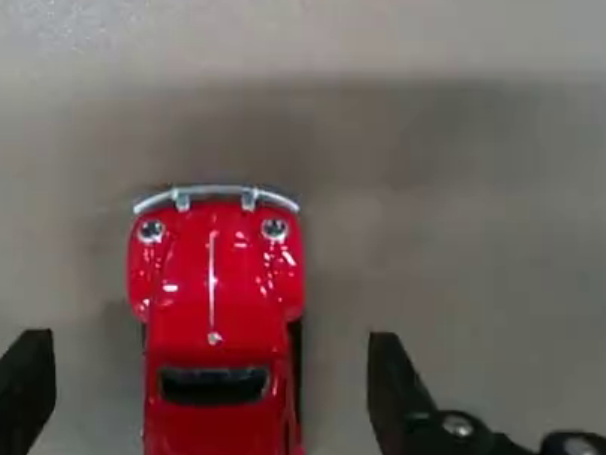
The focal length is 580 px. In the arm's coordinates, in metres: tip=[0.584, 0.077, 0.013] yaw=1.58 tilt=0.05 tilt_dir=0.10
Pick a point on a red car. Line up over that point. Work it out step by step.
Red car: pixel (214, 344)
Going straight down, the gripper lands at: (214, 344)
Gap right in the picture ≈ 0.001 m
Gap up in the picture ≈ 0.010 m
Picture right, in the arm's axes = (cos(yaw), sin(yaw)) = (cos(1.58), sin(1.58)) = (-0.009, 1.000)
Picture up, in the arm's axes = (-sin(yaw), cos(yaw)) = (-1.000, -0.009)
Move = gap right × picture right + gap up × picture up = 0.001 × (-0.009, 1.000) + 0.010 × (-1.000, -0.009) = (-0.010, 0.001) m
Target = tip + move = (0.584, 0.077) + (-0.010, 0.001) = (0.574, 0.078) m
Distance to move = √((-0.010)² + 0.001²) = 0.010 m
Lined up already (within 0.02 m)? 0.010 < 0.02, so yes
